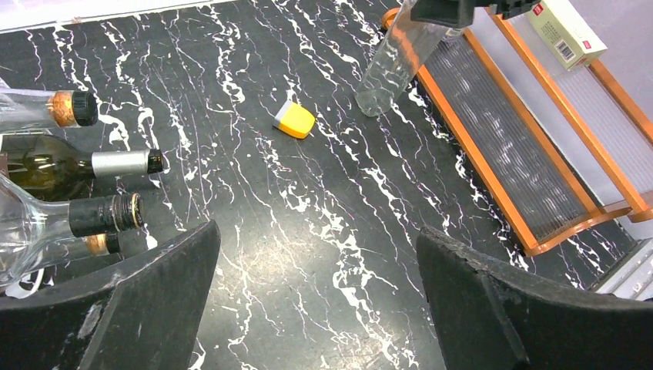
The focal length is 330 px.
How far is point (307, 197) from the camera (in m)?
0.468
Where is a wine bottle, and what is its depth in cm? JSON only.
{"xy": [35, 109], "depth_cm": 25.7}
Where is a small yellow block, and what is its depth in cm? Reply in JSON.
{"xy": [293, 119], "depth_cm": 48.6}
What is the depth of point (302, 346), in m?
0.392
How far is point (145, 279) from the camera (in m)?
0.088
